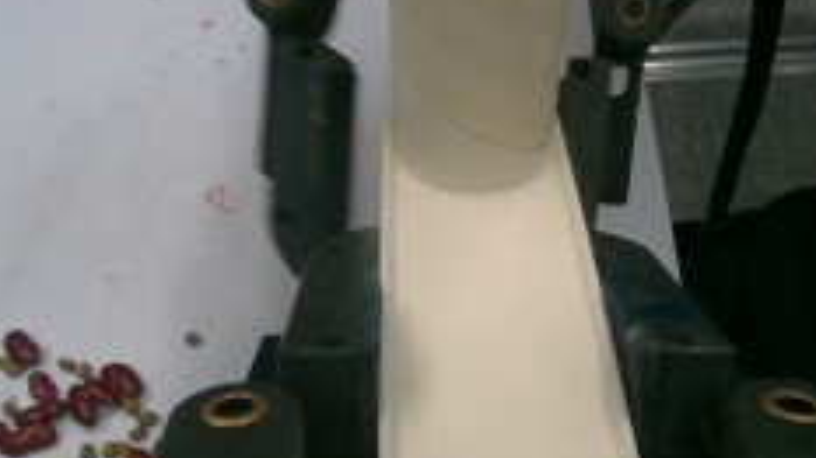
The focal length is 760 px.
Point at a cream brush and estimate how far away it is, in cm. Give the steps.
Position in the image: (516, 449)
Edge pixels: (383, 347), (611, 340)
Size in the image = √((611 − 383)² + (347 − 340)²) = 228 px
True size ≈ 2.6 cm
Distance from the camera = focal length × true size ÷ size in the image = 760 × 2.6 ÷ 228 = 8.7 cm
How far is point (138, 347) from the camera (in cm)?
23.8
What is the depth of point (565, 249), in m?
0.095
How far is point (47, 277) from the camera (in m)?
0.258
